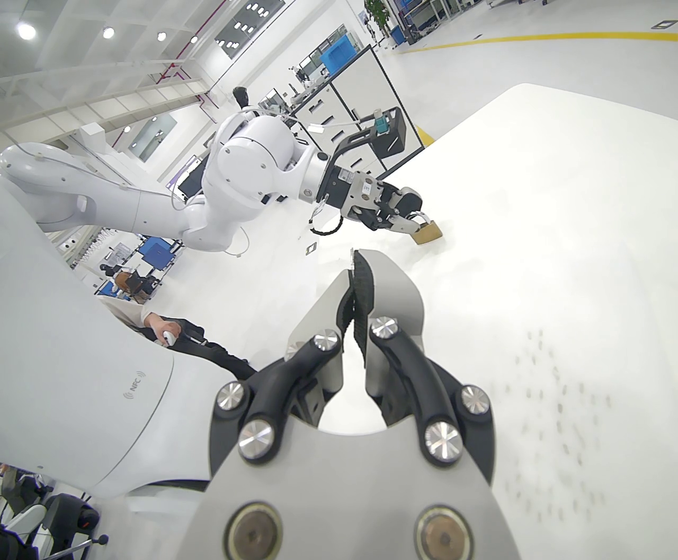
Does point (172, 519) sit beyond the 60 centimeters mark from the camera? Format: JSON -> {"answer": false}
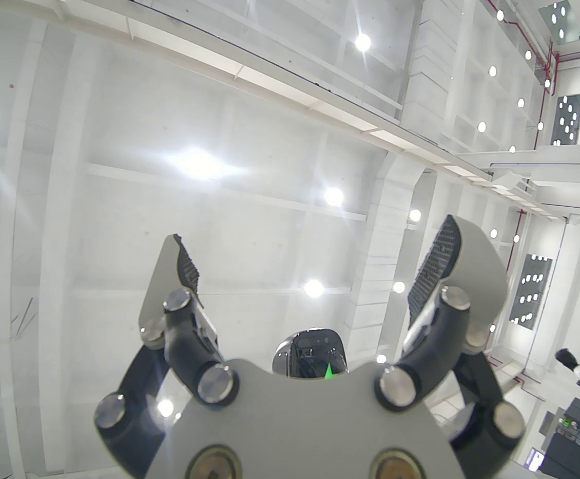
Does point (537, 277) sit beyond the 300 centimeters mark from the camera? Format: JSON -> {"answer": true}
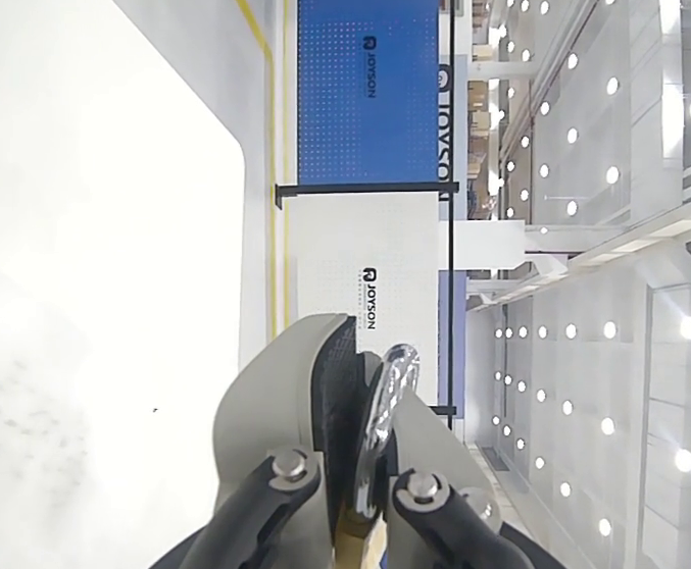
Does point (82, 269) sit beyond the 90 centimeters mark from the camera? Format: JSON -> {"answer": false}
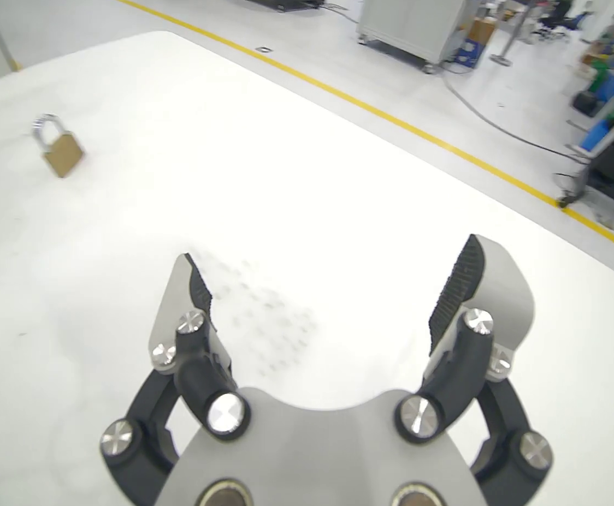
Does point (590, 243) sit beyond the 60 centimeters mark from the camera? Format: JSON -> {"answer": true}
